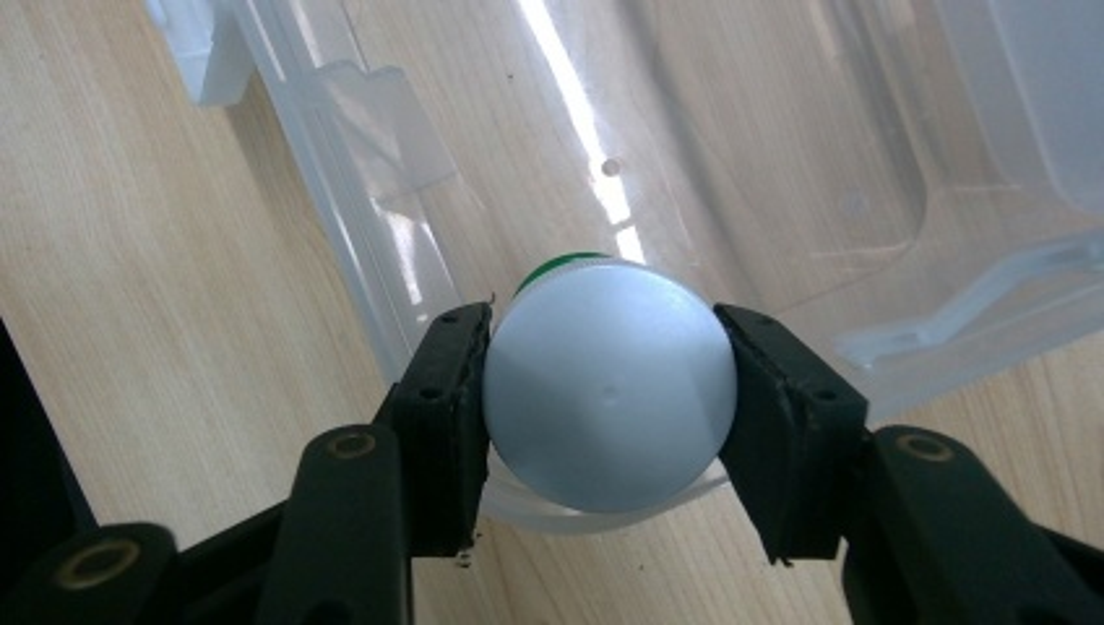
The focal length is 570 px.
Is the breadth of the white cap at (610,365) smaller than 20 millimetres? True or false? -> False.
